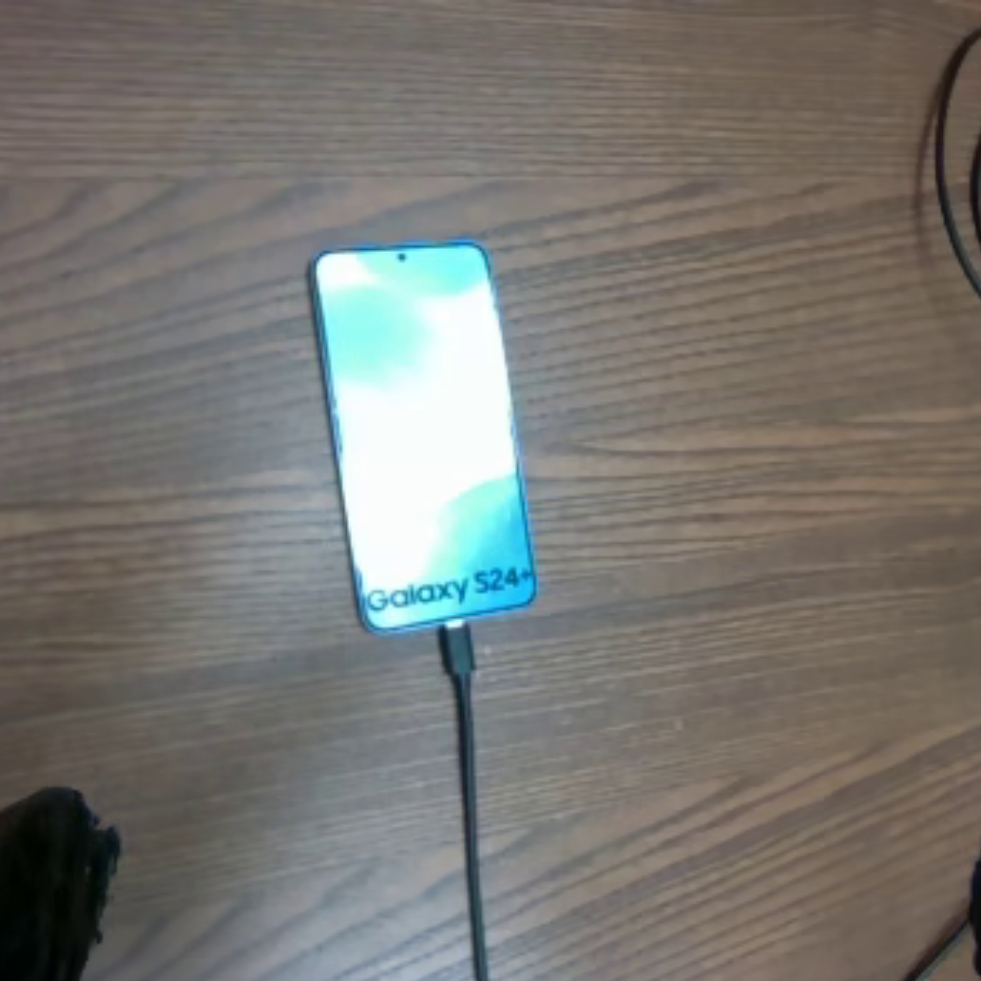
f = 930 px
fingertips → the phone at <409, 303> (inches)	12.6
